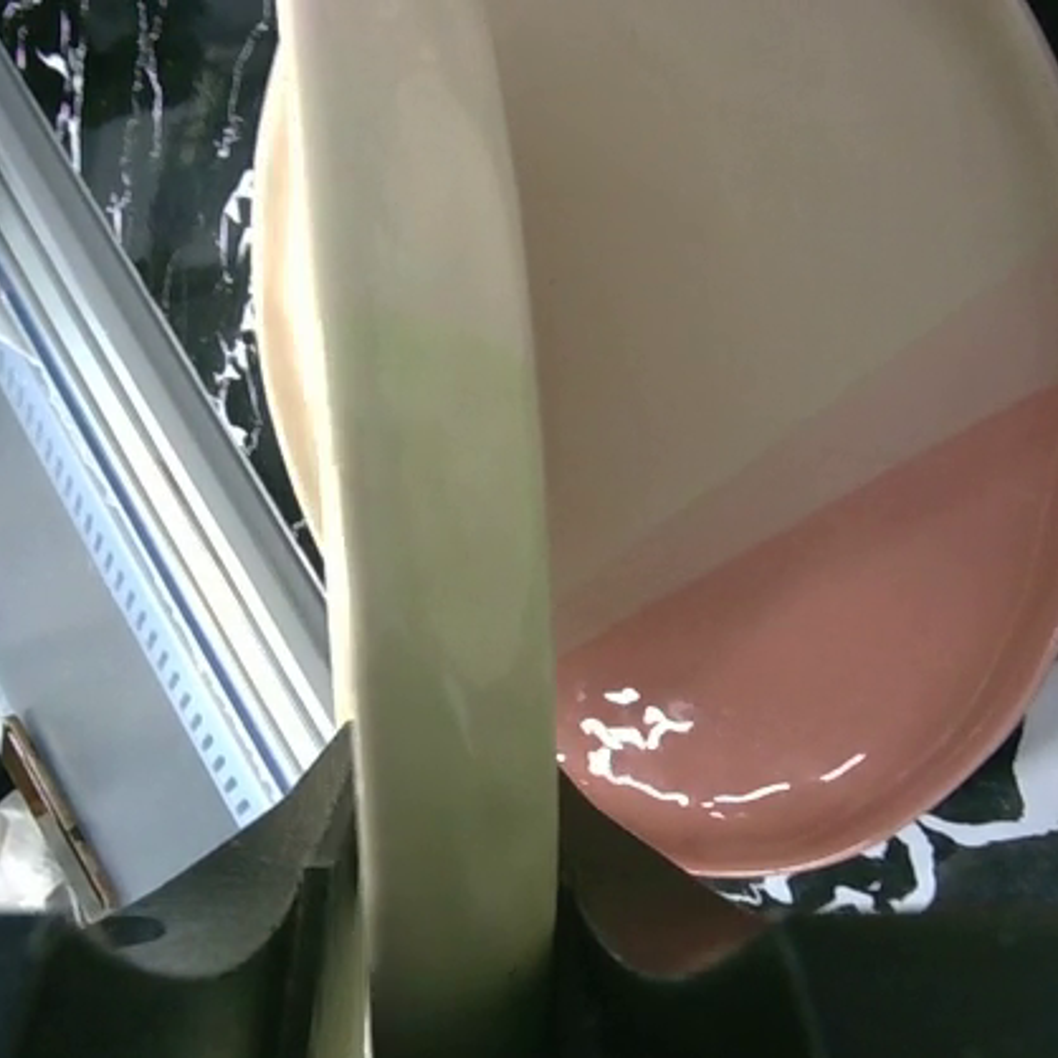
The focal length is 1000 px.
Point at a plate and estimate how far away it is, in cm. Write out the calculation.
Location: (380, 145)
Edges: (329, 607), (548, 584)
Span in the image = sqrt((548 - 329)**2 + (607 - 584)**2) = 220 px
Physical span ~ 1.7 cm
Distance = focal length * physical span / span in the image = 1000 * 1.7 / 220 = 7.7 cm
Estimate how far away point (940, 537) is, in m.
0.15
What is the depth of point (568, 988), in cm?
7.2
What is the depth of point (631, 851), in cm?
9.3
